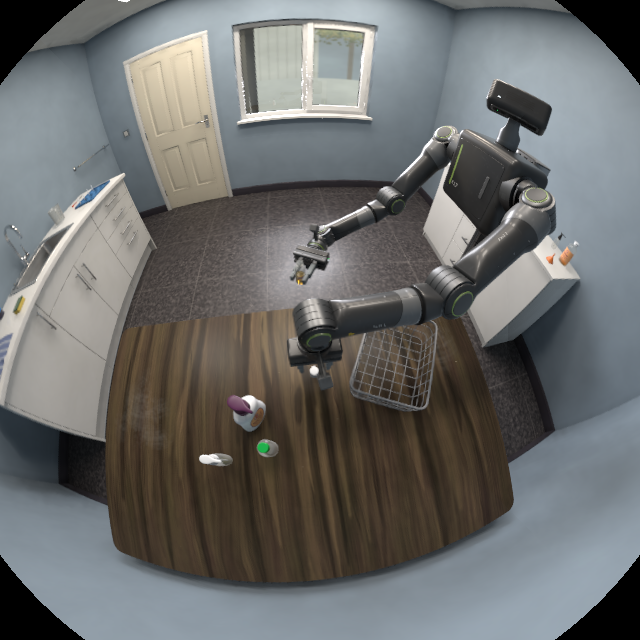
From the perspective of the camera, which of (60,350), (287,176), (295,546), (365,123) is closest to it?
(295,546)

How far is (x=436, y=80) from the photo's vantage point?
1411 millimetres

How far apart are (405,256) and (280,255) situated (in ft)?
3.567

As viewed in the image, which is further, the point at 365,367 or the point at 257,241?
the point at 257,241

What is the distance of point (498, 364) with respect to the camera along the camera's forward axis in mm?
1433

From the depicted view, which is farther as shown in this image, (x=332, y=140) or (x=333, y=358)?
(x=332, y=140)

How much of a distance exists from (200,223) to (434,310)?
256.2 centimetres

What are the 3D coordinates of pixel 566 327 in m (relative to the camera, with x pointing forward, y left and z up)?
(1.006, -1.676, -0.051)

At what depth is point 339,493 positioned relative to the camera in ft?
1.523

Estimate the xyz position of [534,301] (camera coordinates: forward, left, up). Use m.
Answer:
(1.005, -1.261, 0.109)

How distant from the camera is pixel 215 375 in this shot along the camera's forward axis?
0.615 m

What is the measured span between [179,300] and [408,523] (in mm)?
1947

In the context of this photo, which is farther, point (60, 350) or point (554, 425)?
point (554, 425)

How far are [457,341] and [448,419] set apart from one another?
0.855ft

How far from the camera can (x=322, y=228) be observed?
78.6 centimetres

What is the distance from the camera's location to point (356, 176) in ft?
8.310

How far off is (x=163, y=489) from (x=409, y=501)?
640mm

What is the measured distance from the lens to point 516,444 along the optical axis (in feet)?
3.619

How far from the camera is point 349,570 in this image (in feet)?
1.134

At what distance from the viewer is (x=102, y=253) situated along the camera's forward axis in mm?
1195

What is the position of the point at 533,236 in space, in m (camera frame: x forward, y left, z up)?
(0.351, -0.465, 0.182)

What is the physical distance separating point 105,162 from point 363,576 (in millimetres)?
3611

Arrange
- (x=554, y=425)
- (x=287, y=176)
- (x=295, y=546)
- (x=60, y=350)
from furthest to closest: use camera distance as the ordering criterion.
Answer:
(x=287, y=176), (x=554, y=425), (x=60, y=350), (x=295, y=546)
